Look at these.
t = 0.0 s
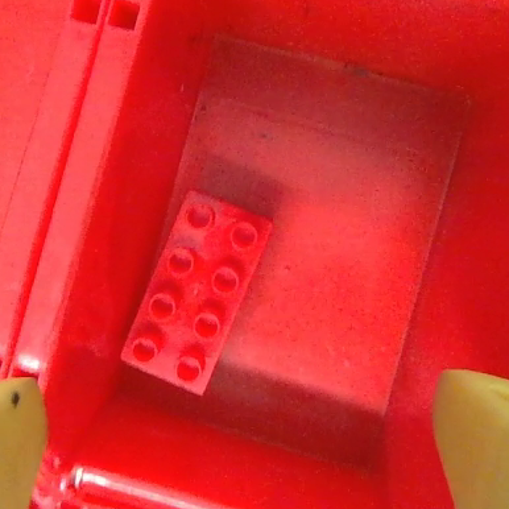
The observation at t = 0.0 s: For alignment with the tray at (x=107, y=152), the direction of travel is left.
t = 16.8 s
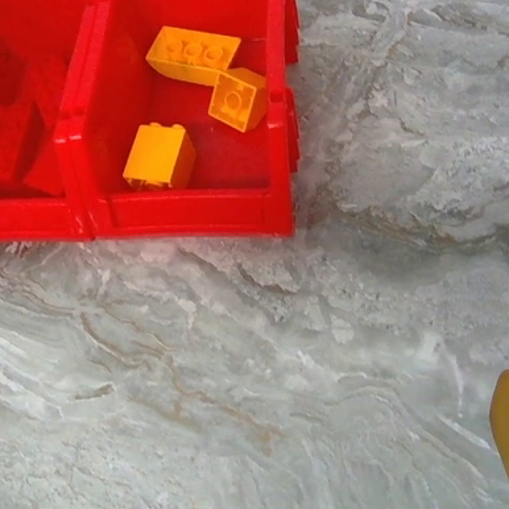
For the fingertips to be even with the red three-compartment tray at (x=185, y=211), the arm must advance 8 inches.
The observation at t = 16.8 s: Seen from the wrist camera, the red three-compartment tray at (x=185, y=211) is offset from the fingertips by 1 inch left.
